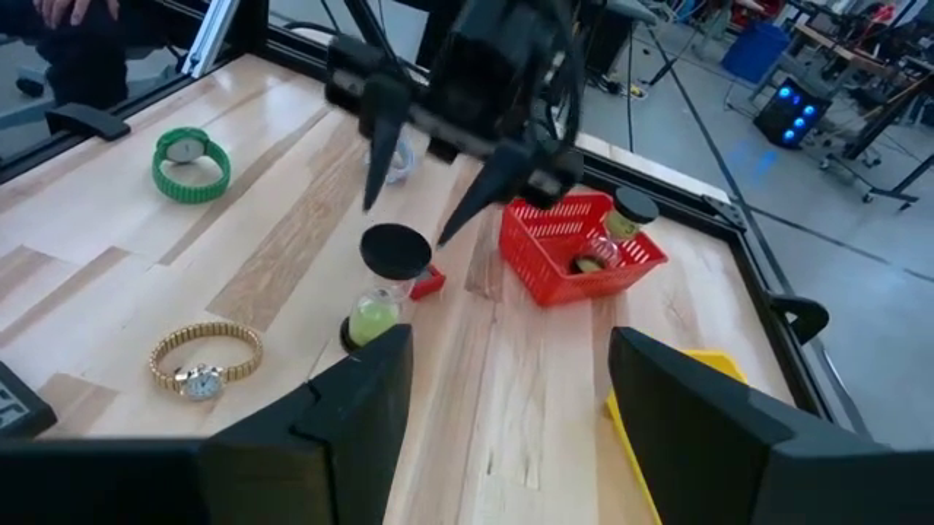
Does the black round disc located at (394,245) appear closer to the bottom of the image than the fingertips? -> No.
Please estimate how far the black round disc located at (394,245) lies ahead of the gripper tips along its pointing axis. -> 19 cm.
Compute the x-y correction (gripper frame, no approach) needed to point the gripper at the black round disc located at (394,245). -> 6 cm left, 4 cm down.
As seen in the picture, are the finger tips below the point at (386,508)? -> No.
